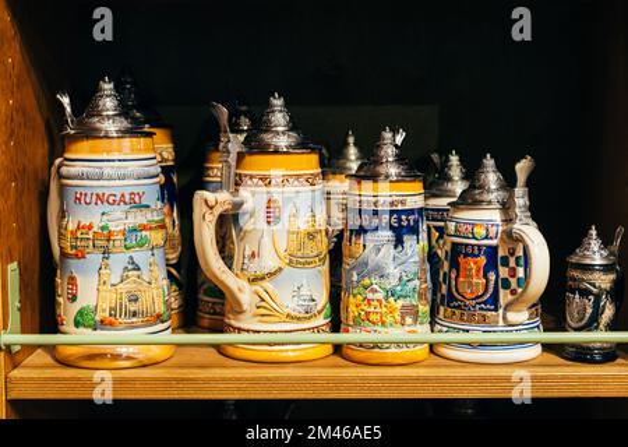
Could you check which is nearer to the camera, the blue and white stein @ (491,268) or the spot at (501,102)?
the blue and white stein @ (491,268)

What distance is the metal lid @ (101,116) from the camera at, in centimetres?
113.4 cm

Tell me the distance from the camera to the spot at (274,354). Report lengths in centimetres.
114.7 cm

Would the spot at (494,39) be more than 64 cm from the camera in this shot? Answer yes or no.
yes

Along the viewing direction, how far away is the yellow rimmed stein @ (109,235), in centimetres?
112.6 cm

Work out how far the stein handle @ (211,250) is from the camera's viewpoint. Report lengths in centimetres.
112.8 cm

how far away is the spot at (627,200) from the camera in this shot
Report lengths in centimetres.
121.5 cm

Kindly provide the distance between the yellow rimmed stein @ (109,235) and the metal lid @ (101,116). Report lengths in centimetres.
9.8 cm

